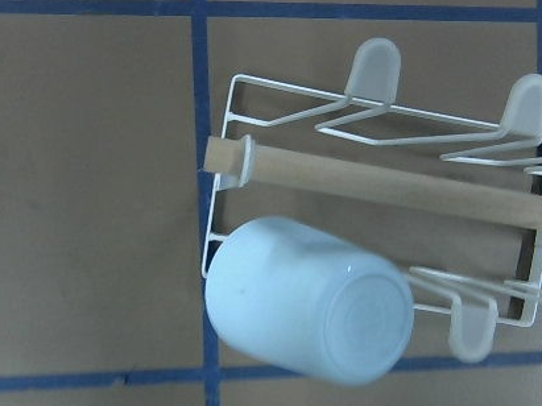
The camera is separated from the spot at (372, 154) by 41.6 centimeters.
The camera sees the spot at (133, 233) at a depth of 39.6 centimeters.
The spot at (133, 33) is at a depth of 39.6 centimeters.
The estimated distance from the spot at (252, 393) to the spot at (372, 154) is 17.9 centimeters.
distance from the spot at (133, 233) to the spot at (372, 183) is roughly 20.6 centimeters
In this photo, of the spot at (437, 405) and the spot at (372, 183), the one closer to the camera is the spot at (372, 183).
